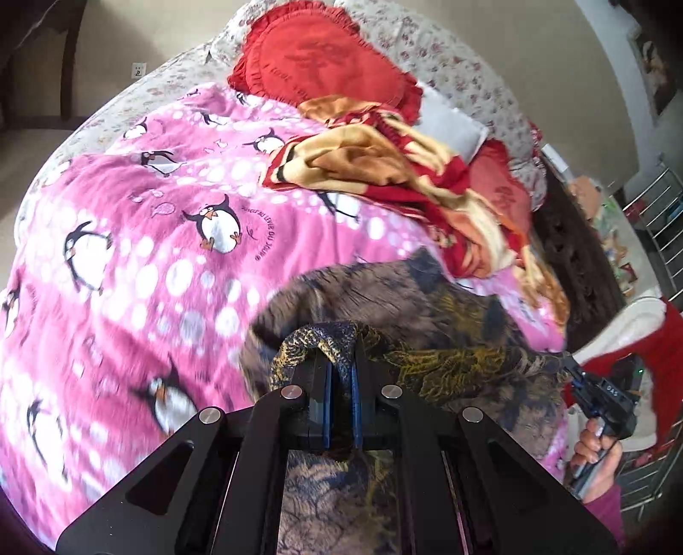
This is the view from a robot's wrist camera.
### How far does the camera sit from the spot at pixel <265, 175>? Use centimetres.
Measured from the camera, the spot at pixel <265, 175> is 22.5 cm away.

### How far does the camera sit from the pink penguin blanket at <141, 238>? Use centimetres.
Measured from the camera, the pink penguin blanket at <141, 238> is 14.6 cm away.

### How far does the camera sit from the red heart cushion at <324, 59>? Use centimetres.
Measured from the camera, the red heart cushion at <324, 59> is 40.8 cm away.

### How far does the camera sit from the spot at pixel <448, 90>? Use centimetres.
Measured from the camera, the spot at pixel <448, 90> is 57.8 cm away.

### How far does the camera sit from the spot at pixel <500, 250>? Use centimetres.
Measured from the camera, the spot at pixel <500, 250> is 32.5 cm away.

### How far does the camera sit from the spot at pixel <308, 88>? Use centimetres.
Measured from the camera, the spot at pixel <308, 88> is 41.9 cm away.

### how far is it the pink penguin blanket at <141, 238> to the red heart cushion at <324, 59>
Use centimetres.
From the pink penguin blanket at <141, 238> to the red heart cushion at <324, 59> it is 51.9 cm.

